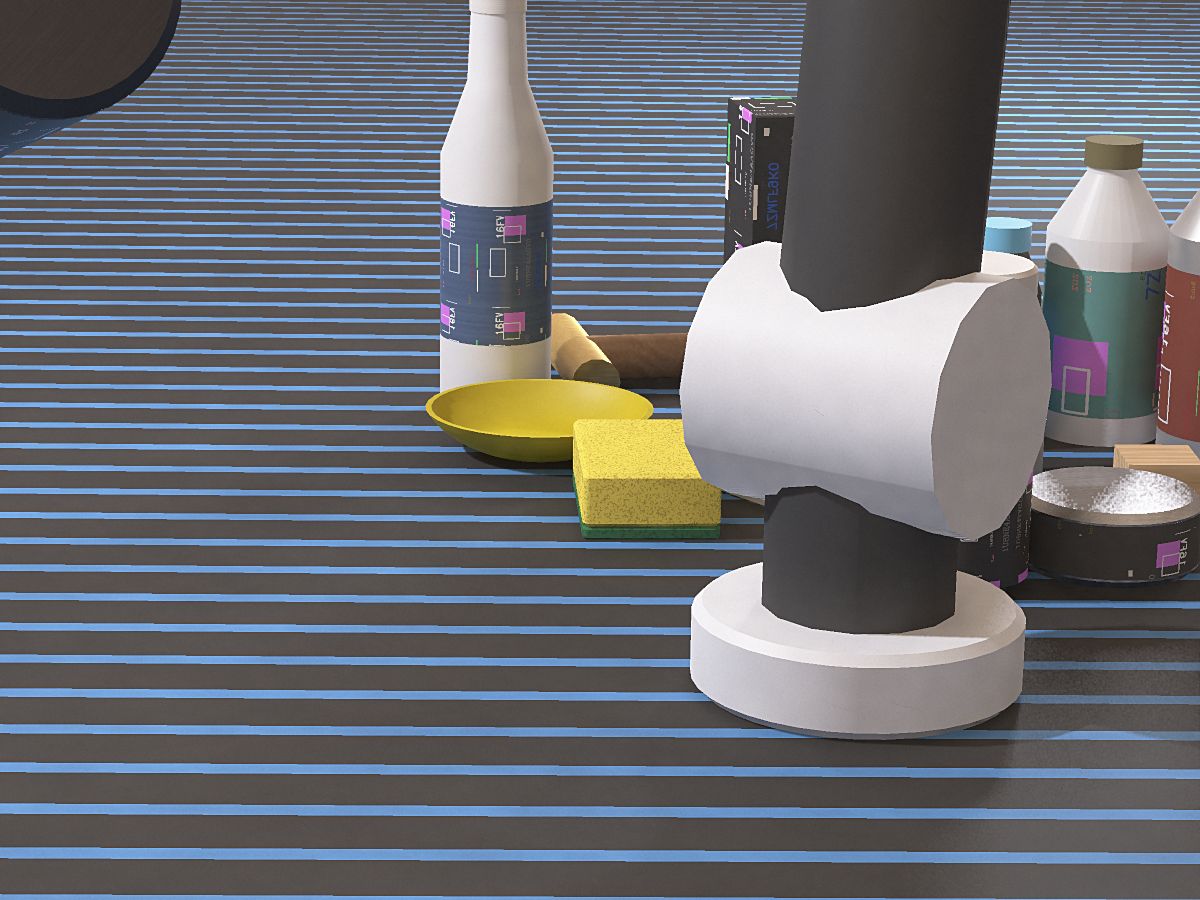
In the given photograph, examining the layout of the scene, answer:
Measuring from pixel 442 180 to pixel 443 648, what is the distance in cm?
41.2

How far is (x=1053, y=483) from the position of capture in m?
1.45

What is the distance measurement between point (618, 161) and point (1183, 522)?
3.488 feet

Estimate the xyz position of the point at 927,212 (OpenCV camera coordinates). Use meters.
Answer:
(0.126, -0.091, 1.205)

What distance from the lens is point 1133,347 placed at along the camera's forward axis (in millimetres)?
1632

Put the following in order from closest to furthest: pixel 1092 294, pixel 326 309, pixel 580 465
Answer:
pixel 580 465 < pixel 1092 294 < pixel 326 309

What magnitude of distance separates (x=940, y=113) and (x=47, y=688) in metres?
0.42

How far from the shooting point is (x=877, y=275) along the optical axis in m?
1.21

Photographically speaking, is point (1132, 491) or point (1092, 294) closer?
point (1132, 491)

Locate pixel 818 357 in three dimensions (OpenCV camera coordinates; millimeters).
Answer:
(84, -36, 1208)

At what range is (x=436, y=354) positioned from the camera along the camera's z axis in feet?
5.95

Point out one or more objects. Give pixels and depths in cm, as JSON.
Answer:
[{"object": "sponge", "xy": [640, 482], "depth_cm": 146.5}, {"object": "bowl", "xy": [530, 415], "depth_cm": 166.1}]

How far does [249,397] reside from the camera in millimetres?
1714

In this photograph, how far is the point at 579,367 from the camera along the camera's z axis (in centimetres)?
169.9

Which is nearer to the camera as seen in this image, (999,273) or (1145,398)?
(999,273)

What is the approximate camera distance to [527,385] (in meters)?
1.67

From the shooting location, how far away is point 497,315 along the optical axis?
1663mm

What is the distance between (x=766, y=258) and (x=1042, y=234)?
95.6 centimetres
